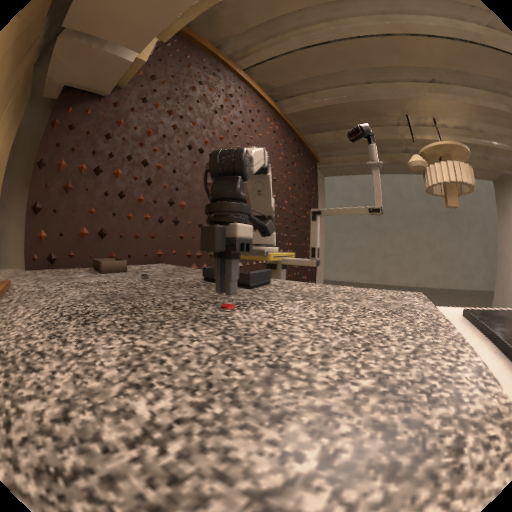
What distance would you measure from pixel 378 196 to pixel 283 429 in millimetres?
741

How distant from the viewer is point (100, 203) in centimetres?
63.6

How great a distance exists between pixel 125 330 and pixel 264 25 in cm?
189.6

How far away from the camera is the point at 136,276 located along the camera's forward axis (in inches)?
20.49

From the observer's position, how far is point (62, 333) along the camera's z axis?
0.135 m

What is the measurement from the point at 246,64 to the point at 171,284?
5.728 ft

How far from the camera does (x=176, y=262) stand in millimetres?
990

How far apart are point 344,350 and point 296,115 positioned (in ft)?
8.653

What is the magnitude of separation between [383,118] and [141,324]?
115.25 inches

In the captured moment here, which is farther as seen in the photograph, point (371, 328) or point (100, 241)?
point (100, 241)

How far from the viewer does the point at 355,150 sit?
2.805m

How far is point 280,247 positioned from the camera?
195.9 centimetres

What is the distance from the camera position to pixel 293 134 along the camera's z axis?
7.126 ft

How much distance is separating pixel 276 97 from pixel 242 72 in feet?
2.226

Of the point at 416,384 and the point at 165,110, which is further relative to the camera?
the point at 165,110

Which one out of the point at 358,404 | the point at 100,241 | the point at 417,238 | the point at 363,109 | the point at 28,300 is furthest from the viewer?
the point at 417,238

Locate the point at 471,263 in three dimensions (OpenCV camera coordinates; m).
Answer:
(6.657, 0.232, 3.813)

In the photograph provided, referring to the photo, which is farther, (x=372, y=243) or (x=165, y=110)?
(x=372, y=243)

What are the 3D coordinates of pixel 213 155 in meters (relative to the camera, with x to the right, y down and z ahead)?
(-0.063, -0.150, 0.277)

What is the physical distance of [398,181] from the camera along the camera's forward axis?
513.2cm

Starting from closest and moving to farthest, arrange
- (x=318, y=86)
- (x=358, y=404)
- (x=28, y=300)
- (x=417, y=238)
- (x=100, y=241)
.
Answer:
(x=358, y=404) → (x=28, y=300) → (x=100, y=241) → (x=318, y=86) → (x=417, y=238)

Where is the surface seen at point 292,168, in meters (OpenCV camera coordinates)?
(0.412, -0.987, 2.147)

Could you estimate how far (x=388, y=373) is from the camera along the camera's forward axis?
117 mm
